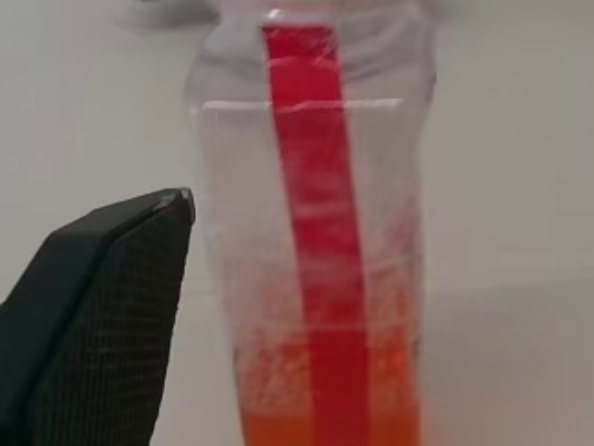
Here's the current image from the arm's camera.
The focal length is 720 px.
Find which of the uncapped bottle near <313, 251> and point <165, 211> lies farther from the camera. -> uncapped bottle near <313, 251>
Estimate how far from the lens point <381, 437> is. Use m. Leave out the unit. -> 0.167
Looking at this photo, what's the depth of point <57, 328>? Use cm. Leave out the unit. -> 6.9
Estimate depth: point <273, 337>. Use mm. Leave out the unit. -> 149
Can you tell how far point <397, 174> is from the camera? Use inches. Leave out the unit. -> 5.3
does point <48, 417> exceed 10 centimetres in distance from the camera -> Nope.
